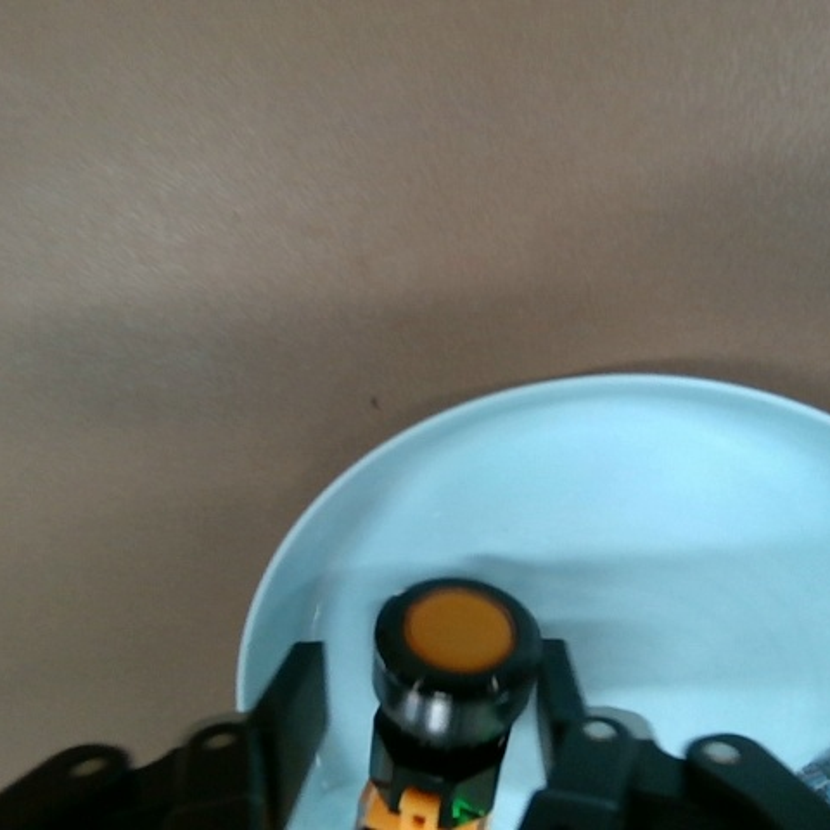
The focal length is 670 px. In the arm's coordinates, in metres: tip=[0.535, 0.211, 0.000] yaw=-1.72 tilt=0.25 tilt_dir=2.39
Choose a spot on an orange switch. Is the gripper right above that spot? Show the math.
Orange switch: pixel (453, 644)
Going straight down, the gripper lands at: (430, 675)
Error right in the image ~ 0.011 m
Error up in the image ~ 0.023 m
Image right, in the arm's axes = (cos(yaw), sin(yaw)) = (cos(-1.72), sin(-1.72)) = (-0.149, -0.989)
Image up, in the arm's axes = (-sin(yaw), cos(yaw)) = (0.989, -0.149)
Move = error right * image right + error up * image up = 0.011 * (-0.149, -0.989) + 0.023 * (0.989, -0.149) = (0.021, -0.014) m
Goal = tip + move = (0.535, 0.211) + (0.021, -0.014) = (0.556, 0.197) m
Distance to move = sqrt(0.021**2 + (-0.014)**2) = 0.025 m
Lined up (within 0.02 m)? 0.025 >= 0.02, so no
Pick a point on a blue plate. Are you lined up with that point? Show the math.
Blue plate: pixel (744, 519)
Going straight down, the gripper lands at: (430, 675)
Error right in the image ~ 0.071 m
Error up in the image ~ 0.044 m
Image right, in the arm's axes = (cos(yaw), sin(yaw)) = (cos(-1.72), sin(-1.72)) = (-0.149, -0.989)
Image up, in the arm's axes = (-sin(yaw), cos(yaw)) = (0.989, -0.149)
Move = error right * image right + error up * image up = 0.071 * (-0.149, -0.989) + 0.044 * (0.989, -0.149) = (0.033, -0.077) m
Goal = tip + move = (0.535, 0.211) + (0.033, -0.077) = (0.568, 0.134) m
Distance to move = sqrt(0.033**2 + (-0.077)**2) = 0.084 m
Lined up (within 0.02 m)? 0.084 >= 0.02, so no
